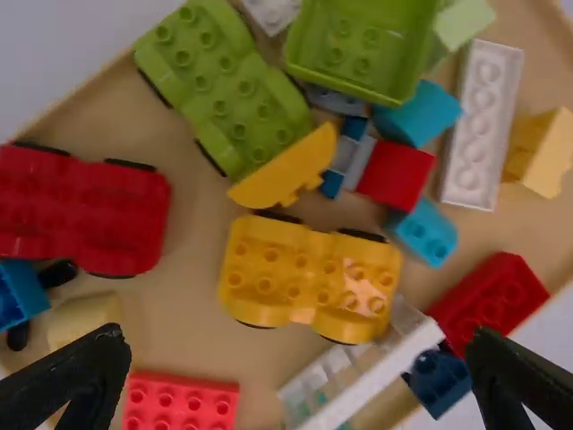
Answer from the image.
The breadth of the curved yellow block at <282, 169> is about 2.1 cm.
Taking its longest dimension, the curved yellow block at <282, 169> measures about 5.6 cm.
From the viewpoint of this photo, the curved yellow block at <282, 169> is 17.8 cm away.
